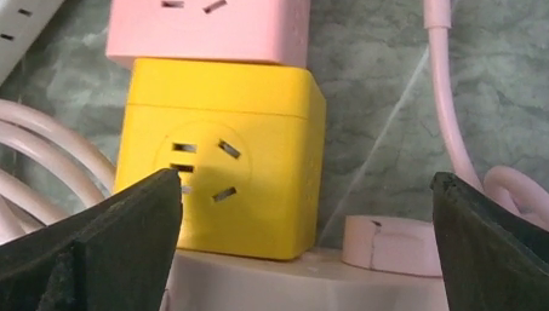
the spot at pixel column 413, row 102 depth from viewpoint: 0.220 metres.
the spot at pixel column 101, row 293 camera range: 0.102 metres.
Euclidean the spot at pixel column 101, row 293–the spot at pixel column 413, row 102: 0.157 metres.
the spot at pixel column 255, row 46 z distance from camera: 0.165 metres.
